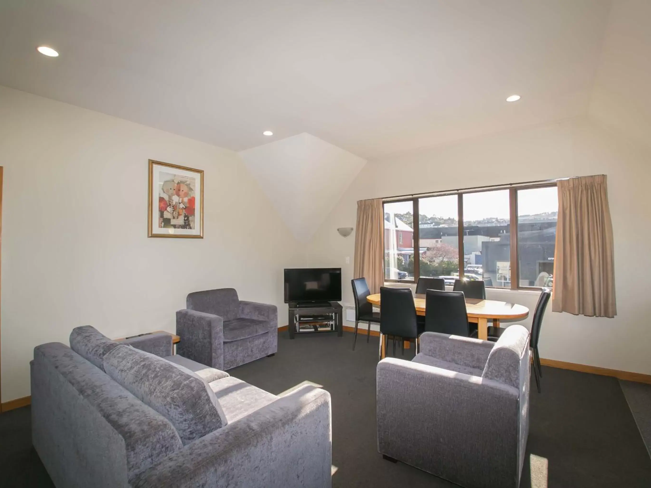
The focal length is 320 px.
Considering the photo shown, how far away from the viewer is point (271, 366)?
3742 mm

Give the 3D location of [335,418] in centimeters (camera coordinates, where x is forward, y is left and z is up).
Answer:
(258, -8, -140)

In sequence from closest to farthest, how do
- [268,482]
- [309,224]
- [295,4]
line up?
[268,482] < [295,4] < [309,224]

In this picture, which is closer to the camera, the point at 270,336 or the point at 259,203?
the point at 270,336

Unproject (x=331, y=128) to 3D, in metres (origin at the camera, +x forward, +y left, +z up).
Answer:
(3.74, -0.08, 1.34)

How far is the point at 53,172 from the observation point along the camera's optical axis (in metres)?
3.08

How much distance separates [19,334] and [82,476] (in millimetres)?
2081

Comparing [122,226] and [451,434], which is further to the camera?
[122,226]

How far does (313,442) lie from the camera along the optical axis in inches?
59.2

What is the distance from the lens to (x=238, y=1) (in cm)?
182

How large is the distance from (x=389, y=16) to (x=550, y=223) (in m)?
3.09

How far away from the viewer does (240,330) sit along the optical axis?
3716mm

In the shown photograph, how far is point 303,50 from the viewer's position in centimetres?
227

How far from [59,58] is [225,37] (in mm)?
1308

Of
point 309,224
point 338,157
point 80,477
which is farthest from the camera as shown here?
point 309,224

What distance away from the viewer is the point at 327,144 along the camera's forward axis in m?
4.28

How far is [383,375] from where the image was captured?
1.99 meters

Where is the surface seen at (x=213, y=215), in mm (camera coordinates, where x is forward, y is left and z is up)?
(4402, 1490, 375)

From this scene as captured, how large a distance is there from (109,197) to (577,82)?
14.7 feet

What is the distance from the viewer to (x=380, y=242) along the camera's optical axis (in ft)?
16.1

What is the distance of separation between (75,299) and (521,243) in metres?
4.88

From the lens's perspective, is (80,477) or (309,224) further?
(309,224)

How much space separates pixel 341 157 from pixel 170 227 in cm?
246
